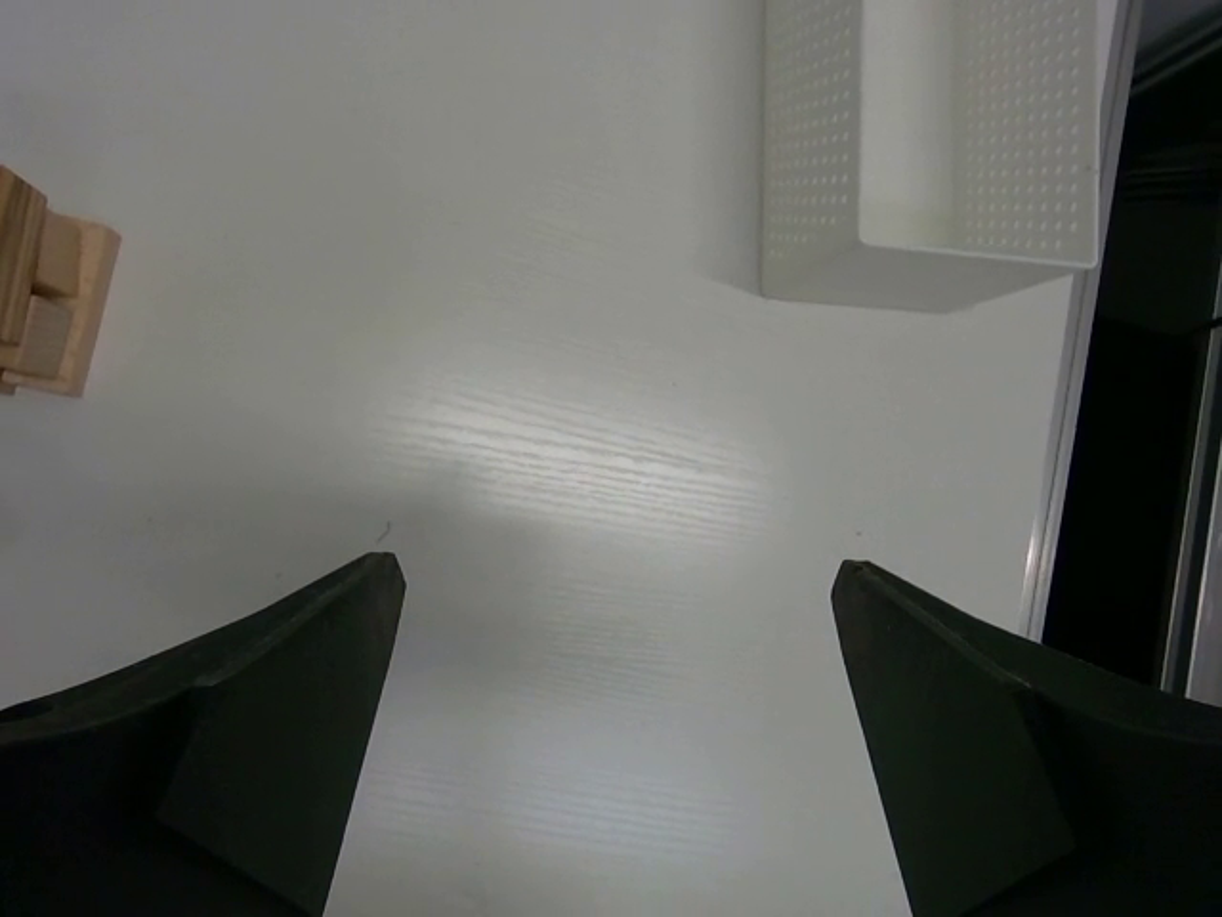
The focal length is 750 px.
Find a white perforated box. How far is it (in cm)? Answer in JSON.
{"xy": [930, 125], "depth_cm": 42.6}
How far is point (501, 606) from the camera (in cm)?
37.1
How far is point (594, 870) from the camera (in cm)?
38.1
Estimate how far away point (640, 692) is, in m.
0.387
